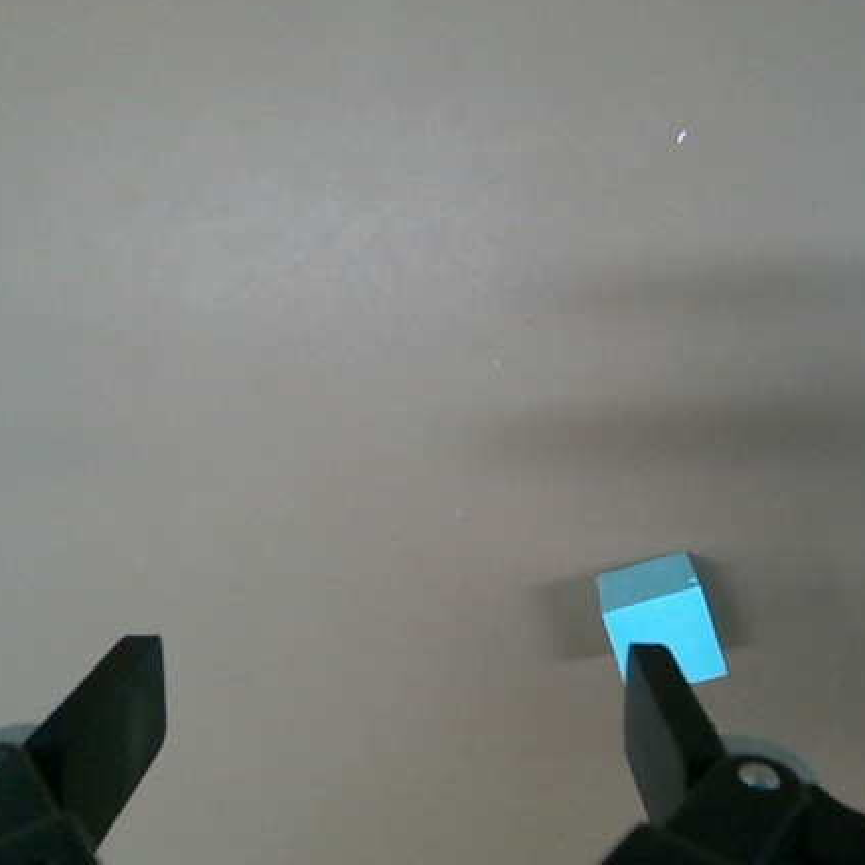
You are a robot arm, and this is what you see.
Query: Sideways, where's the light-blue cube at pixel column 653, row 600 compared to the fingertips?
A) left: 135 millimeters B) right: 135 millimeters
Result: B)
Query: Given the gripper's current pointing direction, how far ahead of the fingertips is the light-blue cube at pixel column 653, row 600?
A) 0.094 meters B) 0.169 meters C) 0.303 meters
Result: C)
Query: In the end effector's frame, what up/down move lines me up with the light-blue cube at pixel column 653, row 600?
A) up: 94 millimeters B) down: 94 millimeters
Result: B)
